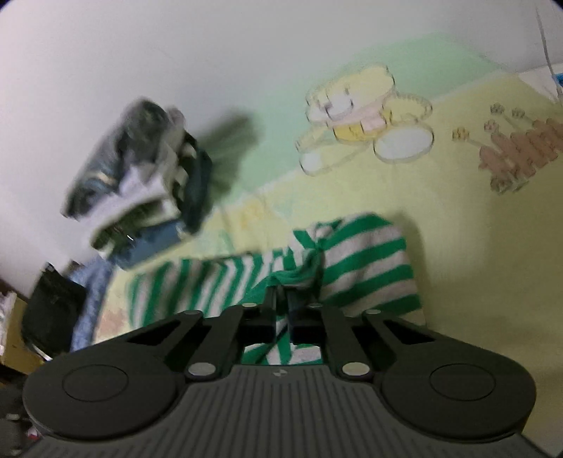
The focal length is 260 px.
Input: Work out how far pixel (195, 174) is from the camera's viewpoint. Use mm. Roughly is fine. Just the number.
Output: 378
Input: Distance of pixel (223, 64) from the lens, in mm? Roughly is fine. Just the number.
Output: 393
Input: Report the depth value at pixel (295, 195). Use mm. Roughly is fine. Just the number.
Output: 277
